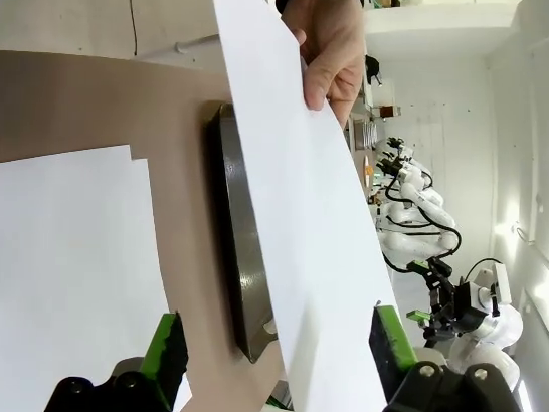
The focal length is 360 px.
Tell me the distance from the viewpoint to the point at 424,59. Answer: Approximately 398.6 cm
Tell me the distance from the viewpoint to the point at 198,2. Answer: Approximately 202.1 cm
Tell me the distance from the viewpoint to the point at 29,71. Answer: Approximately 22.0 cm
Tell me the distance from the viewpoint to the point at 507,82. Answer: Approximately 329.7 cm
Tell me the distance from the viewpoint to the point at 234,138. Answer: Approximately 51.1 cm
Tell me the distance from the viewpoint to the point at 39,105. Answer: Approximately 23.3 cm
